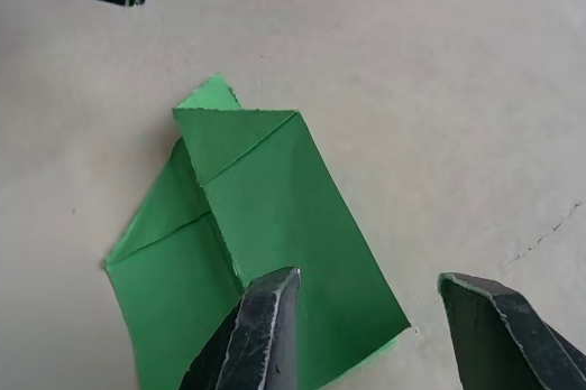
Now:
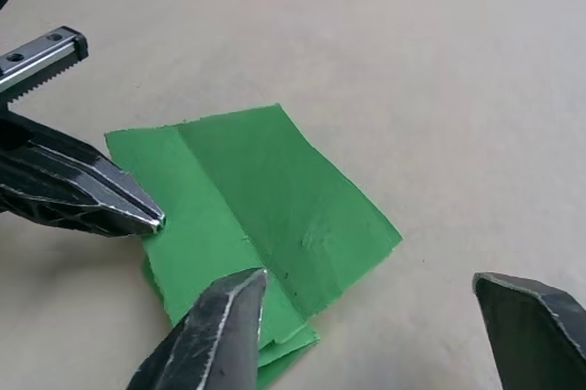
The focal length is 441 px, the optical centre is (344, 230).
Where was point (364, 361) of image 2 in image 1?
hidden
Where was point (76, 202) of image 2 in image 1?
moved
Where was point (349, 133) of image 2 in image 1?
[574, 129]
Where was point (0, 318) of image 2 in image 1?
[145, 166]
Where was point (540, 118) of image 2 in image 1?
out of view
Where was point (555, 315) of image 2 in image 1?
on the gripper
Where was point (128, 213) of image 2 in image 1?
moved
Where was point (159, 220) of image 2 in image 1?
moved
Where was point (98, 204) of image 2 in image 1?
moved
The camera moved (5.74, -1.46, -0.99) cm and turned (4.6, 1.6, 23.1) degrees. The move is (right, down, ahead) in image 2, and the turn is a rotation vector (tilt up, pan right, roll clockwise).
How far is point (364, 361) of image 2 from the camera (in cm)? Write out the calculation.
In image 1: hidden, so can't triangulate
Estimated depth ≈ 12.6 cm
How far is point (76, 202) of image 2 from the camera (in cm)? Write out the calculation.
In image 1: it moved, so can't triangulate
Estimated depth ≈ 14.6 cm
